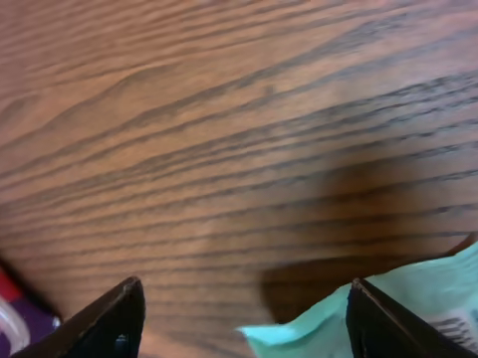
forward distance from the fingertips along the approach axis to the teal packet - 9 millimeters
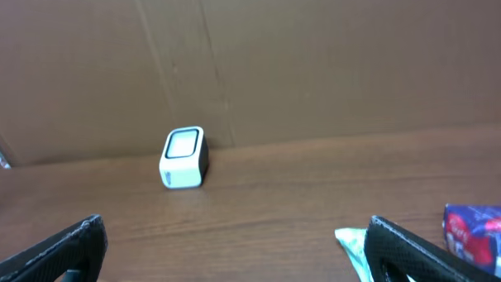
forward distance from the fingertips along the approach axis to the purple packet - 151 millimeters
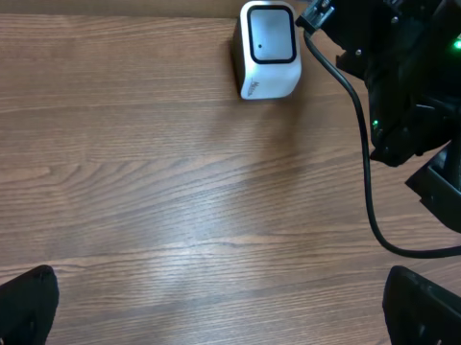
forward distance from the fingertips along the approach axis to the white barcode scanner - 416 millimeters
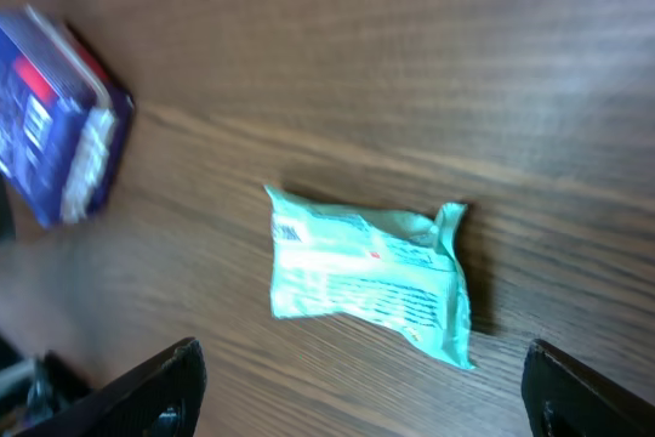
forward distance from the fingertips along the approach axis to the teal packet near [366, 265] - 89 millimeters
